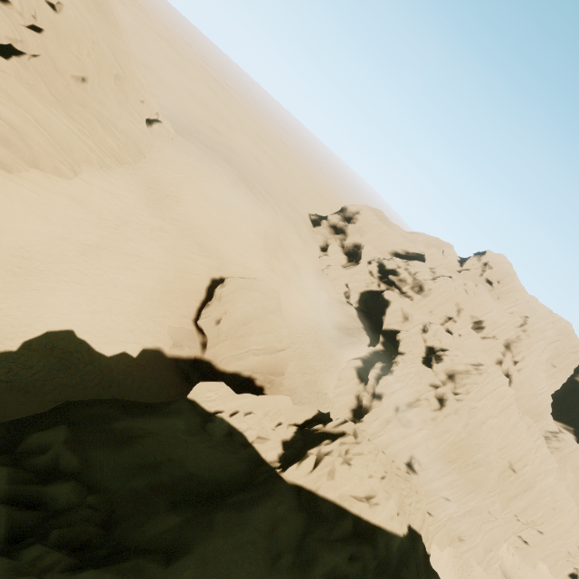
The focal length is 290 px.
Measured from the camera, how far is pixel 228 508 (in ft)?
31.0

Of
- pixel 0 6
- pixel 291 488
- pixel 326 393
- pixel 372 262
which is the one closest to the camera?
pixel 291 488

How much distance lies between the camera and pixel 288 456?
43.3 feet

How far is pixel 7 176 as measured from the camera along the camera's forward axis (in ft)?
60.5

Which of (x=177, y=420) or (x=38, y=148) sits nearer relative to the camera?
(x=177, y=420)

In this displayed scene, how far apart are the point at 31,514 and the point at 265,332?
1943 cm

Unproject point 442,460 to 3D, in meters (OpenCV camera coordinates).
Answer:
(15.53, 17.27, 29.31)

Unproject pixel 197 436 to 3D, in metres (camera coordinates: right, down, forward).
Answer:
(-3.70, 5.92, 11.66)

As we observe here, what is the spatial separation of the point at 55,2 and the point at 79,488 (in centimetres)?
2978

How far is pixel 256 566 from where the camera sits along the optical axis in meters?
8.60

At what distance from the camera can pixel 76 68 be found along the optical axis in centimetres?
2259

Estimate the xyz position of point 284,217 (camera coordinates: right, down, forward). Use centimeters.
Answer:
(-102, -1472, 5925)

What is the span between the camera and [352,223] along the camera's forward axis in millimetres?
77375

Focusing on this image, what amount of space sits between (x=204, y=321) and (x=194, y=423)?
12.7 meters

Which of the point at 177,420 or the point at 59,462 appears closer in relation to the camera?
the point at 59,462

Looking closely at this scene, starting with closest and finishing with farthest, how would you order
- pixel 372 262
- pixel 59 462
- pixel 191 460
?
1. pixel 59 462
2. pixel 191 460
3. pixel 372 262

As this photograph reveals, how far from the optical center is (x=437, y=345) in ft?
143

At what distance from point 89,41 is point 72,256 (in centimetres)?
1782

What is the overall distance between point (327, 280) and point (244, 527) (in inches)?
1953

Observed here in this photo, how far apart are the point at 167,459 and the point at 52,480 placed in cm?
357

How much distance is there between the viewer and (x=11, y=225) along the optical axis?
18.1 meters

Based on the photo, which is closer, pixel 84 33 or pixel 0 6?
pixel 0 6

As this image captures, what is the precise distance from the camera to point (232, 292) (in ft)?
82.5
